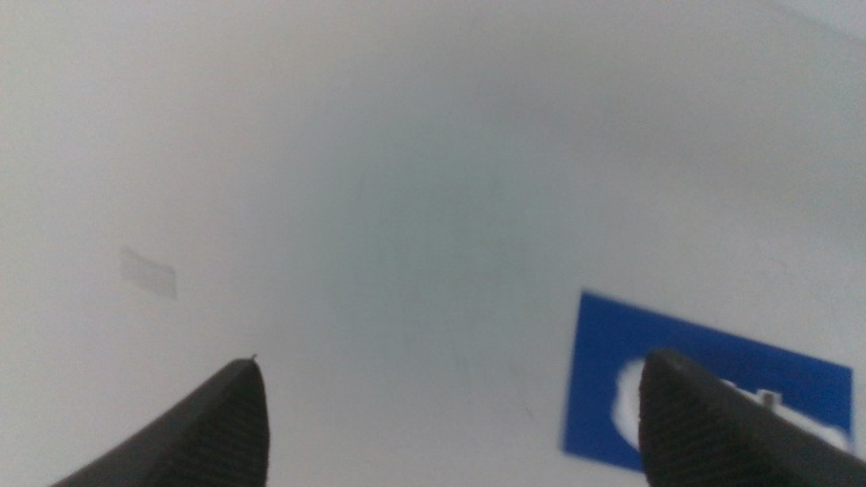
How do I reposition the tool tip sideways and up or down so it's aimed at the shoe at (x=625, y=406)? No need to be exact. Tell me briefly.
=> 113 mm to the right and 152 mm down, roughly.
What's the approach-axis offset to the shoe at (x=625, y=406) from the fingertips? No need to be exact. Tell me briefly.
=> 211 mm.
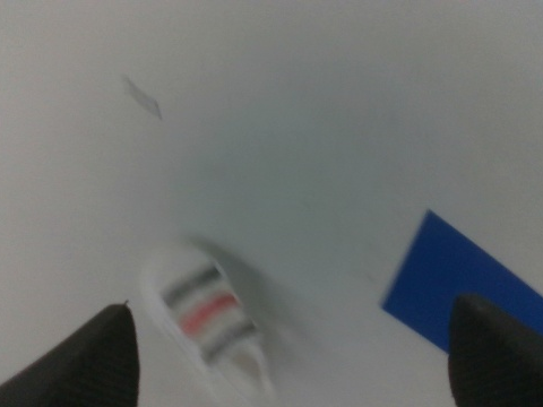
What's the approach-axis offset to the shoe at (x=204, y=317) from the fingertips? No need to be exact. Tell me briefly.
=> 176 mm.
